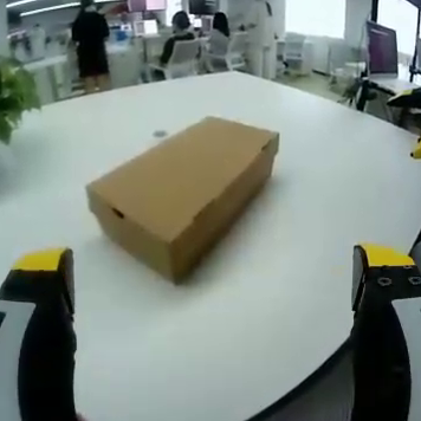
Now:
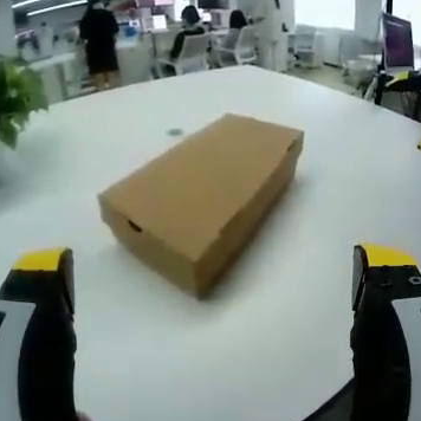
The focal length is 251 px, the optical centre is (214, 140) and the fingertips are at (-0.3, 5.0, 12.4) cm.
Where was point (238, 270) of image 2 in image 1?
[213, 259]
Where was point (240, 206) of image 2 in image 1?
[213, 197]
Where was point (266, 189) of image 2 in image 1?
[240, 184]
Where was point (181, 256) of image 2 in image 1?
[157, 238]
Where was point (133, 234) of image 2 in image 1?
[116, 221]
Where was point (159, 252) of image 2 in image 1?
[138, 238]
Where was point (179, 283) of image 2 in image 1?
[157, 268]
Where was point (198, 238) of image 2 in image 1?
[174, 224]
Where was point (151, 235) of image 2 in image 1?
[132, 221]
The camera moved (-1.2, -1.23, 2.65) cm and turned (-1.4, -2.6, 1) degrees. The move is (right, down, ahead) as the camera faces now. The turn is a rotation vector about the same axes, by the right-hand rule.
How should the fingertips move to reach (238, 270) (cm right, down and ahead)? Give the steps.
Same point in image 1: (213, 259)
Lens distortion: too large to triangulate
Depth by eye ≈ 28.0 cm
Right of the camera ≈ 3.0 cm
Down from the camera ≈ 16.1 cm
Offset = (right, down, depth) - fingertips = (3.0, 16.1, 28.0) - (-0.3, 5.0, 12.4) = (3.3, 11.1, 15.6) cm
Between the fingers? no
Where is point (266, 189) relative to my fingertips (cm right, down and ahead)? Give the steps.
Same point in image 1: (240, 184)
Lens distortion: too large to triangulate
Depth by eye ≈ 30.9 cm
Right of the camera ≈ 6.7 cm
Down from the camera ≈ 6.3 cm
Offset = (right, down, depth) - fingertips = (6.7, 6.3, 30.9) - (-0.3, 5.0, 12.4) = (7.0, 1.3, 18.5) cm
Between the fingers? no
